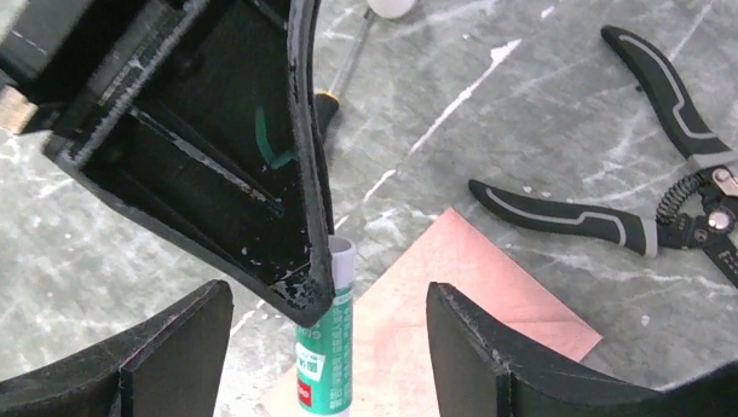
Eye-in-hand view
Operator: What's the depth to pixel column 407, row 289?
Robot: Approximately 30.9cm.
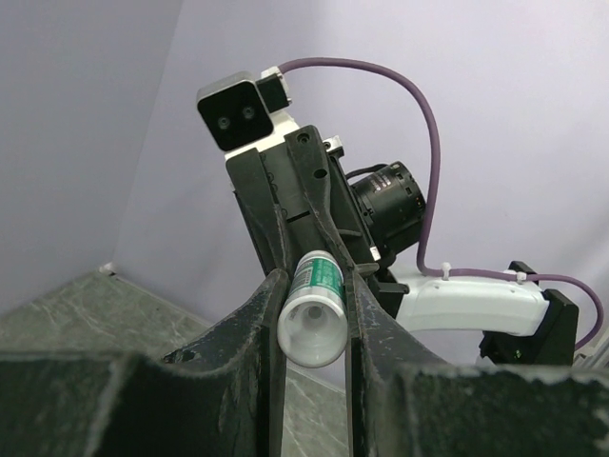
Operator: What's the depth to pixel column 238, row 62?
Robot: Approximately 79.9cm.
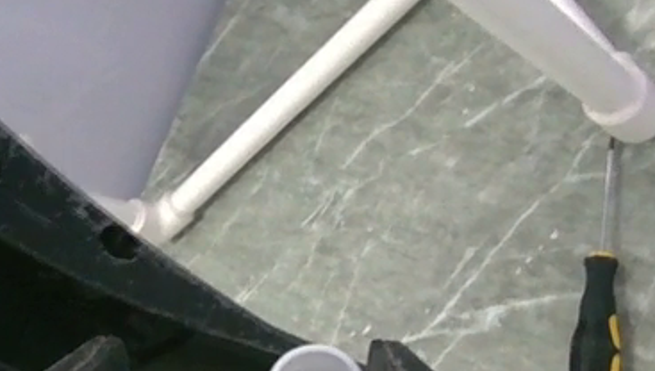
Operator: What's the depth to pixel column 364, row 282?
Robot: Approximately 55.3cm.
